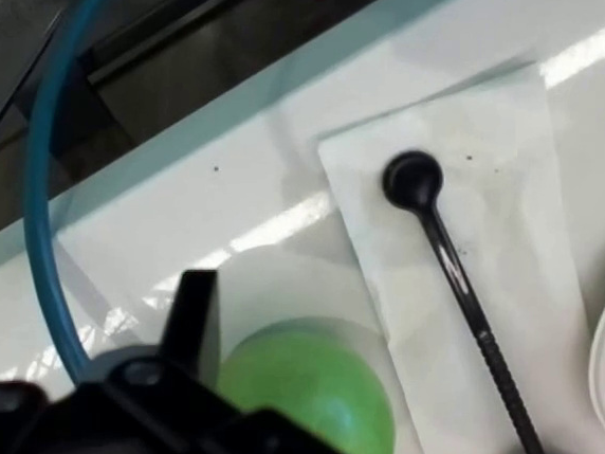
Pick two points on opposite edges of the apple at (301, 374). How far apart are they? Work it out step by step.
Real span ≈ 6.1 cm
Edge pixels: (239, 344), (392, 418)
Span in the image = √((392 - 239)² + (418 - 344)²) = 170 px
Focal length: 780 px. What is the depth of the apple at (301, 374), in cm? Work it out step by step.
Depth = focal length × real span / span in the image = 780 × 6.1 / 170 = 28.0 cm
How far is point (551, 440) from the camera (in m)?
0.340
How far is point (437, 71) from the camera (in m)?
0.258
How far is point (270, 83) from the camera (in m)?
0.265
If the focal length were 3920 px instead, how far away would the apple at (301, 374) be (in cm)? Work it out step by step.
Depth = focal length × real span / span in the image = 3920 × 6.1 / 170 = 140.7 cm
